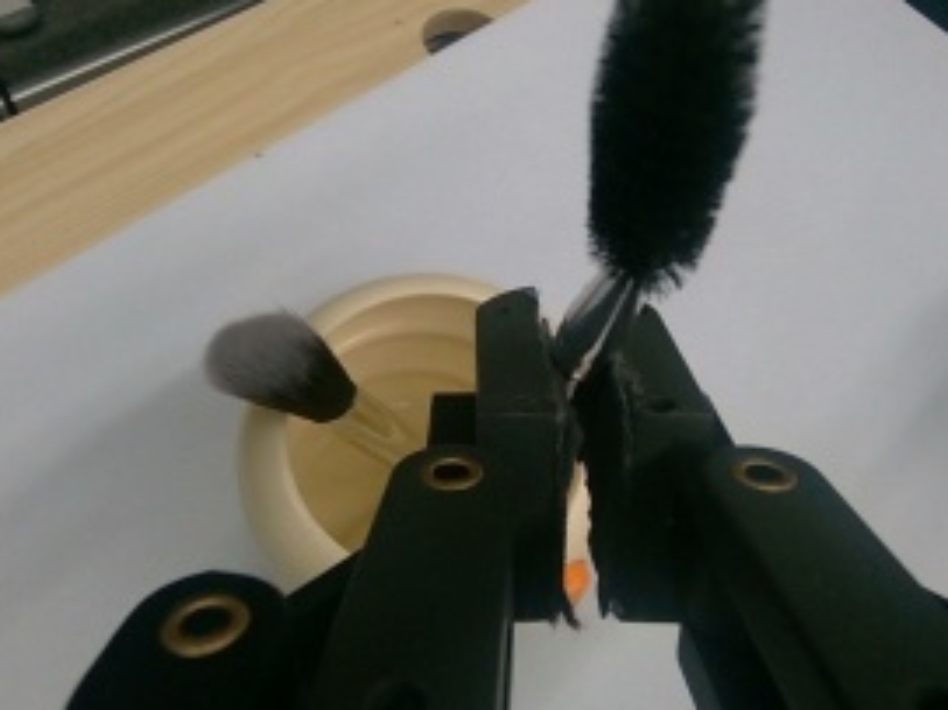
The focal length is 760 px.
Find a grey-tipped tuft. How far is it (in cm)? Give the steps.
Location: (278, 365)
Endpoints: (214, 339), (354, 385)
Size in the image = √((354 - 214)² + (385 - 339)²) = 147 px
Real size ≈ 3.4 cm
Distance = focal length × real size / size in the image = 760 × 3.4 / 147 = 17.6 cm
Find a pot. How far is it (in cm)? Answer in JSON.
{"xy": [316, 491], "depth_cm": 19.0}
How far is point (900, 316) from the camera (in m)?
0.363
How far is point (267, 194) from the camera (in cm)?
33.4
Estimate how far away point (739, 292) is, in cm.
35.3
